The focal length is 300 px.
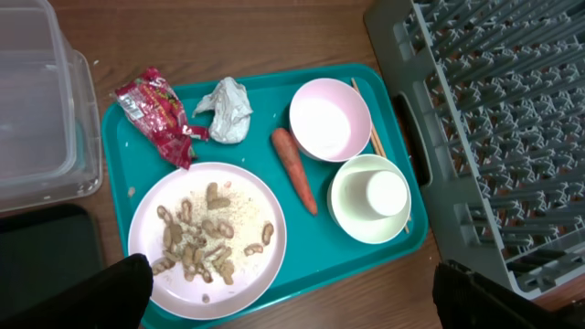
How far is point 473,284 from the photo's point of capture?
76 mm

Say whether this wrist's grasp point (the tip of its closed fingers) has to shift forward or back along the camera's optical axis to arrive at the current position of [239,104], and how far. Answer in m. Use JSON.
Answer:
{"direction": "forward", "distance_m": 0.274}

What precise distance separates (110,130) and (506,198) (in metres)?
0.606

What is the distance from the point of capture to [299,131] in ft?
1.359

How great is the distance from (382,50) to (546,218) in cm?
38.0

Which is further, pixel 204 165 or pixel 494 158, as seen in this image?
pixel 494 158

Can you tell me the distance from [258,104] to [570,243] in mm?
560

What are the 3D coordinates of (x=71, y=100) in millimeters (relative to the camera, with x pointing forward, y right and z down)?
(277, -210, -61)

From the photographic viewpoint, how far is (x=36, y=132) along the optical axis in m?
0.351

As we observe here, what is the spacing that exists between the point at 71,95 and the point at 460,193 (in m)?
0.474

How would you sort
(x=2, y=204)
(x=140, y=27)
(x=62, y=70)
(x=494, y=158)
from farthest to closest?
(x=494, y=158) > (x=140, y=27) > (x=2, y=204) > (x=62, y=70)

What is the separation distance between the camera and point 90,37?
392 mm

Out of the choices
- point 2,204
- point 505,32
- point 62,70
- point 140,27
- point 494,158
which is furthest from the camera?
point 505,32

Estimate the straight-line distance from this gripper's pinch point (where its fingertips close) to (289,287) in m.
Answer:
0.319

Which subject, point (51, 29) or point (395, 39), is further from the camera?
point (395, 39)

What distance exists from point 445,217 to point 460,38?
295 mm

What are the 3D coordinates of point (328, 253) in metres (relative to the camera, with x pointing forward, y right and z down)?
(0.416, 0.048, 0.124)

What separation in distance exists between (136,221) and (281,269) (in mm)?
188

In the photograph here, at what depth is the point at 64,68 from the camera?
0.919 ft

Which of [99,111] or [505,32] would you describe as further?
[505,32]

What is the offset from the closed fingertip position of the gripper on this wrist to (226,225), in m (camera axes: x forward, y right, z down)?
(0.272, -0.083, 0.040)

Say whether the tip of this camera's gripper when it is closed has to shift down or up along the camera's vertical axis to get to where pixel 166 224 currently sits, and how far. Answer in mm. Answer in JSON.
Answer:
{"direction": "down", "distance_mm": 39}

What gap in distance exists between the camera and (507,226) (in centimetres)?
48.9

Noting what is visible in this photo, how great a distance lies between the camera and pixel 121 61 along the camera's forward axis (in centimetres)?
39.6

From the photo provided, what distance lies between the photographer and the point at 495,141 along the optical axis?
52.0 centimetres

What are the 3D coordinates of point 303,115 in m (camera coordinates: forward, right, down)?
(0.425, 0.014, -0.071)

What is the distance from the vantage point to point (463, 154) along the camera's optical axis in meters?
0.401
